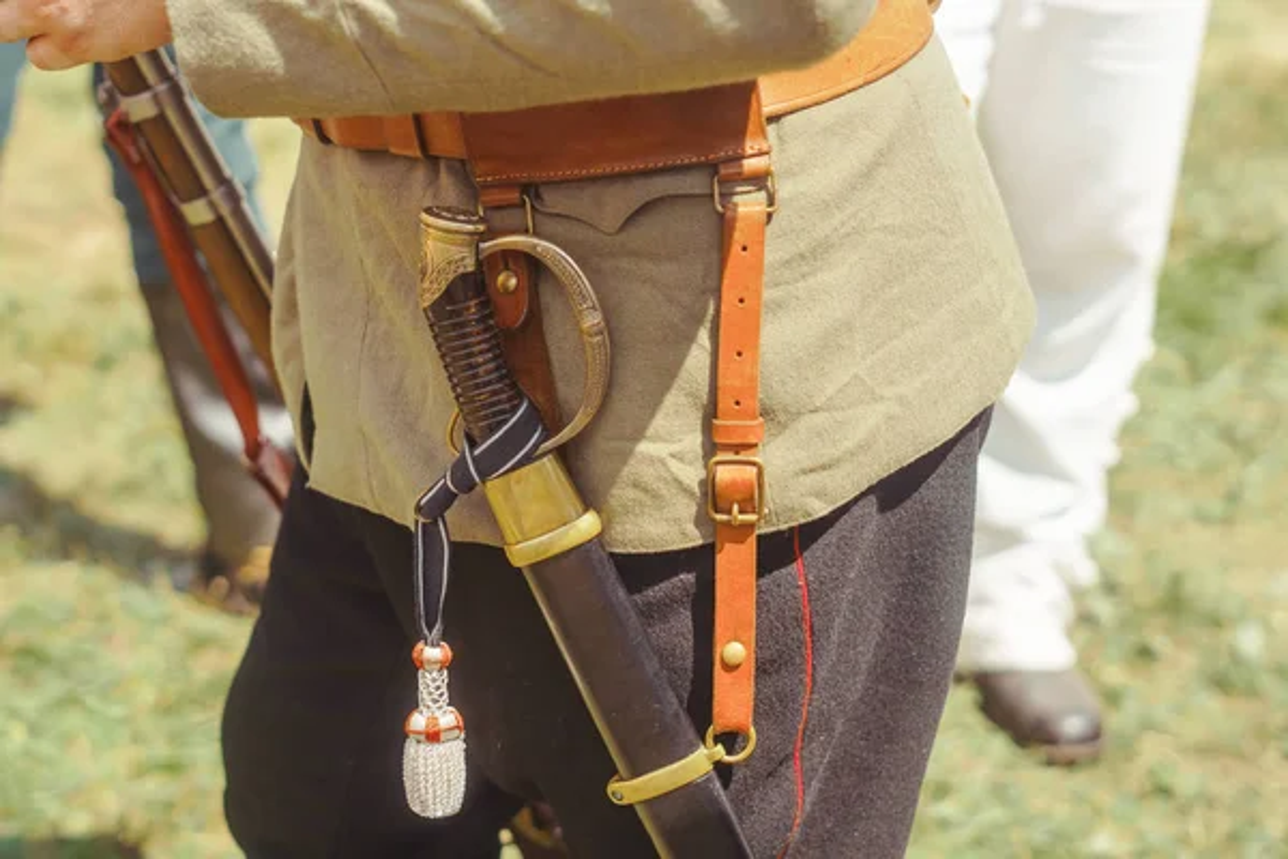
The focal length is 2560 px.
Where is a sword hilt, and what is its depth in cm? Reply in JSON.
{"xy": [479, 327], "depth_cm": 118.8}
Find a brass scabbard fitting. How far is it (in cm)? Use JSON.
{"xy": [539, 512], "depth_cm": 121.1}
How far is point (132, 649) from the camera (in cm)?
236.4
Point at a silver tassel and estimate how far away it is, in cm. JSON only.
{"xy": [434, 741], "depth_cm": 125.6}
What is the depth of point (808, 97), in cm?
118.3
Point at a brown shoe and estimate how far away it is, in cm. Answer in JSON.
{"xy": [1044, 711], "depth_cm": 221.3}
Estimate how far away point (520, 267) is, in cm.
118.6
